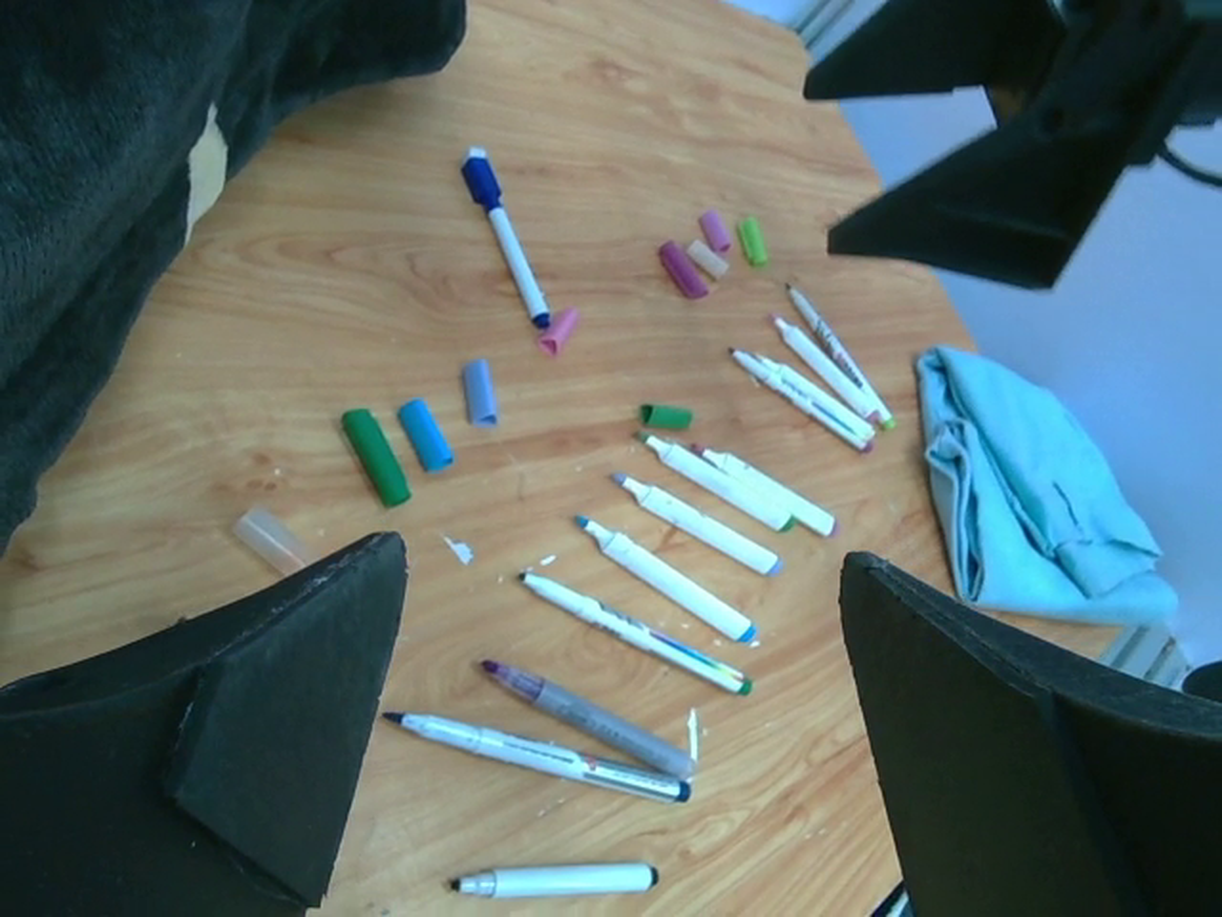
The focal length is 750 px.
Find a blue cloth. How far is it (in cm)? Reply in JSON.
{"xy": [1045, 539], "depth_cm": 57.6}
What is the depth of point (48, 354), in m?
0.187
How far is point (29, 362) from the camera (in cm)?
18.1
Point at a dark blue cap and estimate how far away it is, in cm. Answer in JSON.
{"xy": [478, 170], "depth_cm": 40.5}
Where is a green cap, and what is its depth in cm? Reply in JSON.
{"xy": [655, 415], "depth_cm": 40.8}
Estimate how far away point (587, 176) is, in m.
0.481
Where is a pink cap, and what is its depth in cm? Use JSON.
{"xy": [554, 339], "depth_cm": 38.8}
